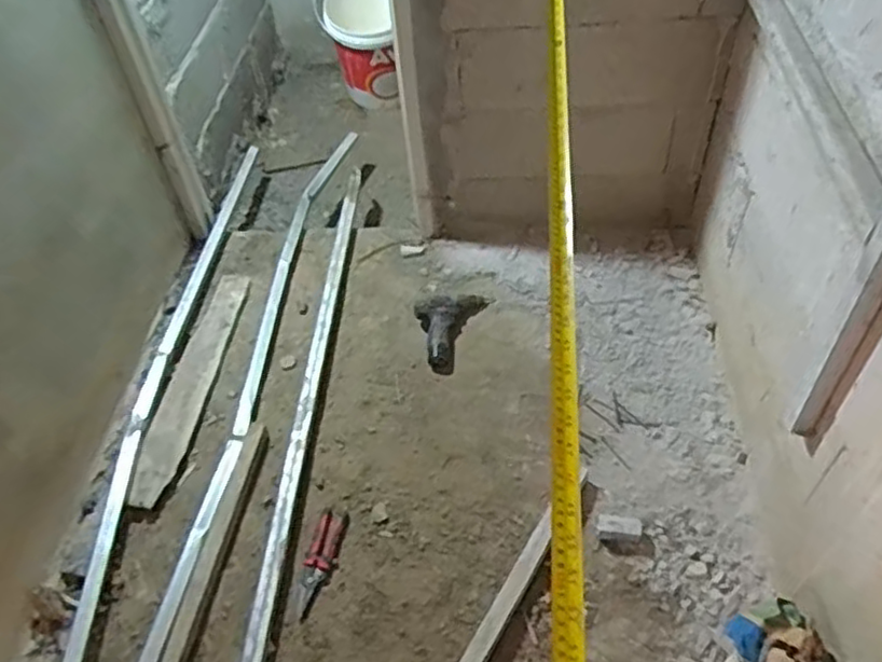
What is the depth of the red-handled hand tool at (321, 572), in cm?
139.7
